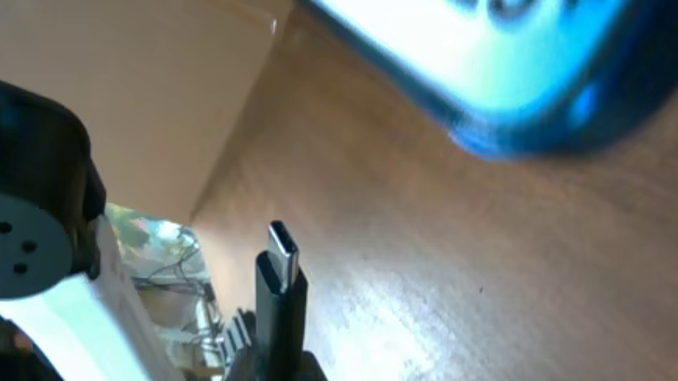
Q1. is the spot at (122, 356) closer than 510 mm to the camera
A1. Yes

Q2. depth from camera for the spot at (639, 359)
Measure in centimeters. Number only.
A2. 28.5

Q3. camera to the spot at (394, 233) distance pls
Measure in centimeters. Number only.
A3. 46.9

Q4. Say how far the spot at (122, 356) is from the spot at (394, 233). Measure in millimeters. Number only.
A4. 262

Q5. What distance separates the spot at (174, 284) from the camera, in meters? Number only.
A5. 2.458

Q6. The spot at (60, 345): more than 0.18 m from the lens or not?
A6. Yes

